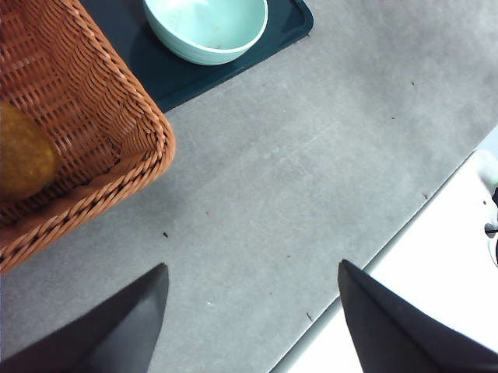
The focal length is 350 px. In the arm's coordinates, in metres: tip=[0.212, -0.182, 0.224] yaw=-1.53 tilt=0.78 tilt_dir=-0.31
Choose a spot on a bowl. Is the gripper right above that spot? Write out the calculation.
Bowl: pixel (207, 28)
Spot straight below the gripper: (180, 301)
Offset right in the image ≈ 0.006 m
Offset up in the image ≈ 0.281 m
Image right, in the arm's axes = (cos(yaw), sin(yaw)) = (cos(-1.53), sin(-1.53)) = (0.041, -0.999)
Image up, in the arm's axes = (-sin(yaw), cos(yaw)) = (0.999, 0.041)
Move = offset right × image right + offset up × image up = 0.006 × (0.041, -0.999) + 0.281 × (0.999, 0.041) = (0.281, 0.006) m
Goal = tip + move = (0.212, -0.182) + (0.281, 0.006) = (0.493, -0.176) m
Distance to move = √(0.281² + 0.006²) = 0.281 m
Lined up (within 0.02 m)? 0.281 ≥ 0.02, so no
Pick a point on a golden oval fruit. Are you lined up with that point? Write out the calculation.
Golden oval fruit: pixel (22, 155)
Spot straight below the gripper: (180, 301)
Offset right in the image ≈ -0.119 m
Offset up in the image ≈ 0.089 m
Image right, in the arm's axes = (cos(yaw), sin(yaw)) = (cos(-1.53), sin(-1.53)) = (0.041, -0.999)
Image up, in the arm's axes = (-sin(yaw), cos(yaw)) = (0.999, 0.041)
Move = offset right × image right + offset up × image up = -0.119 × (0.041, -0.999) + 0.089 × (0.999, 0.041) = (0.084, 0.123) m
Goal = tip + move = (0.212, -0.182) + (0.084, 0.123) = (0.296, -0.059) m
Distance to move = √(0.084² + 0.123²) = 0.149 m
Lined up (within 0.02 m)? 0.149 ≥ 0.02, so no
